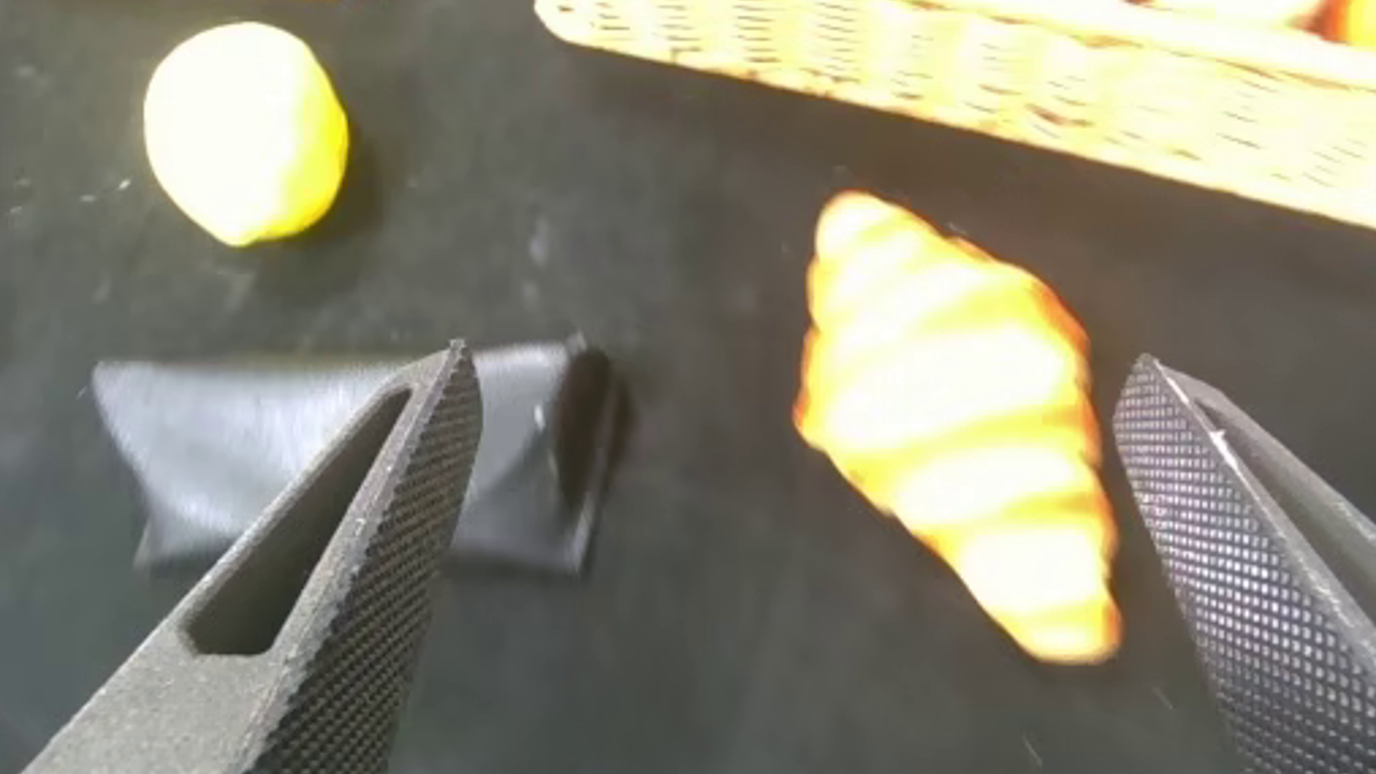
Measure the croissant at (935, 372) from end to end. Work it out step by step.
True span ≈ 12.3 cm
Endpoints: (815, 258), (1114, 542)
Span in pixels = √((1114 - 815)² + (542 - 258)²) = 412 px
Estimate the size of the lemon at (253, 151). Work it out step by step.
True span ≈ 8.0 cm
Endpoints: (196, 35), (294, 232)
Span in pixels = √((294 - 196)² + (232 - 35)²) = 220 px
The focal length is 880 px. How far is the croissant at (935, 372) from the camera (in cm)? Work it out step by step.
Depth = focal length · true span / span in pixels = 880 · 12.3 / 412 = 26.3 cm
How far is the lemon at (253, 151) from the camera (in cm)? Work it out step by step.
Depth = focal length · true span / span in pixels = 880 · 8.0 / 220 = 32.0 cm
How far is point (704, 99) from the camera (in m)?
0.33
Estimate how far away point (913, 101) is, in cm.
30.6
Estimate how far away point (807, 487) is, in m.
0.28
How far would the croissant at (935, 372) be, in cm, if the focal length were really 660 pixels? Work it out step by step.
Depth = focal length · true span / span in pixels = 660 · 12.3 / 412 = 19.7 cm
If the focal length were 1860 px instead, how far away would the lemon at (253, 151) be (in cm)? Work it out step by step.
Depth = focal length · true span / span in pixels = 1860 · 8.0 / 220 = 67.6 cm
